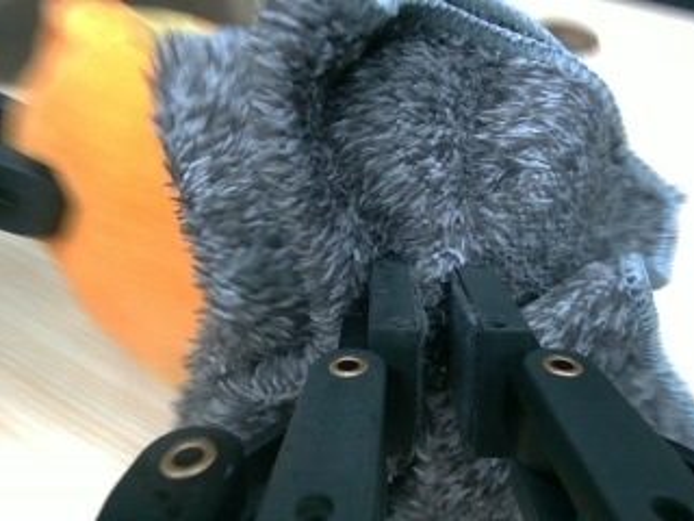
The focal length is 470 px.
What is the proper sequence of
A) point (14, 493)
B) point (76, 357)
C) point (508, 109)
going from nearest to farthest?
point (508, 109), point (14, 493), point (76, 357)

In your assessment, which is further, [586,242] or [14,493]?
[14,493]

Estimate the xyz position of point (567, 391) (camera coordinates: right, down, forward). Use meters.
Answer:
(0.030, 0.018, 0.062)

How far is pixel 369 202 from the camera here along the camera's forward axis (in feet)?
0.341

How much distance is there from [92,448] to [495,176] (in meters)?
0.175

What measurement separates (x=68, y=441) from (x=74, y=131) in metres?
0.119

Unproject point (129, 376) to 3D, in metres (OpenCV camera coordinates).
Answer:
(-0.088, 0.047, 0.200)

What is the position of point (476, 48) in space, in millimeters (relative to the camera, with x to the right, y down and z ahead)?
(33, -53, 116)

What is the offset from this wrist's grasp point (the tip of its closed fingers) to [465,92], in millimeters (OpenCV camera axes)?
(11, -48, 4)

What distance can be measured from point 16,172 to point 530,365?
0.138m

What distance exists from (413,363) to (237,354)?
40 millimetres

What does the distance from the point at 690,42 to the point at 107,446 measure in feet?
1.493

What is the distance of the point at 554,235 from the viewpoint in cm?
11.4

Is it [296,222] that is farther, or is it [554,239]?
[554,239]

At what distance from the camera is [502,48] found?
0.116 meters

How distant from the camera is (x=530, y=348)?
75 mm

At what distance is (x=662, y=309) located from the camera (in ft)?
0.674

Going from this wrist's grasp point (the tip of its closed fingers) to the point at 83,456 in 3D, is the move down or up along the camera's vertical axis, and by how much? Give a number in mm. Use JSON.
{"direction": "down", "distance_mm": 66}

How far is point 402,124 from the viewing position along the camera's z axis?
0.343ft

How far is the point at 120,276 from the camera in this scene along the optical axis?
14.1 cm

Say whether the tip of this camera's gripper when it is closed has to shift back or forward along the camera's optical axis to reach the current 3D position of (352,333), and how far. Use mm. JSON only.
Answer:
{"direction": "back", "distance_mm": 26}

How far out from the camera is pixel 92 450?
0.601 ft

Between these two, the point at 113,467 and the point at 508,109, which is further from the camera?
the point at 113,467

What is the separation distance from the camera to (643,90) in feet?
1.001

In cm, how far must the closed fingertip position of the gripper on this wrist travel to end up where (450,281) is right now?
1.2

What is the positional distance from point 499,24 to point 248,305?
96 millimetres

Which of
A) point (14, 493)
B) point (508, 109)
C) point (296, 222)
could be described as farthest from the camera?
point (14, 493)
